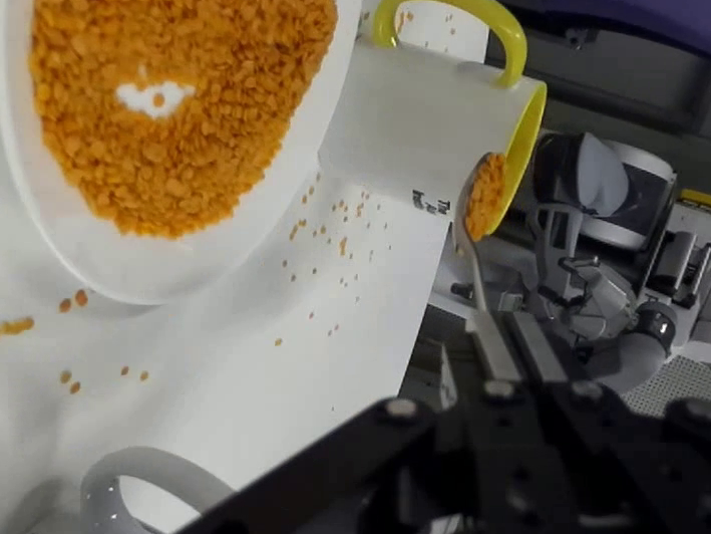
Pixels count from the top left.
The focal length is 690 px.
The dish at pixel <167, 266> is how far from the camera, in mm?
241 millimeters
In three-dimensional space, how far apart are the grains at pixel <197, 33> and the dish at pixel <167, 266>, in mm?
79 millimeters
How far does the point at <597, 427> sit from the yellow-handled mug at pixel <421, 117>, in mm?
232 millimeters
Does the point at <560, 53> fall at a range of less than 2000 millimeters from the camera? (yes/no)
no
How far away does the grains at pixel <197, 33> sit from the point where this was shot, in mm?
210 millimeters
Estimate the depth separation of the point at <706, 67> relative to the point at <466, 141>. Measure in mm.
2160 millimeters
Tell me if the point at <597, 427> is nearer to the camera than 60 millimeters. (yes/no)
no
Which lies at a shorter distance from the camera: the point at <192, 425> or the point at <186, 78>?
the point at <186, 78>
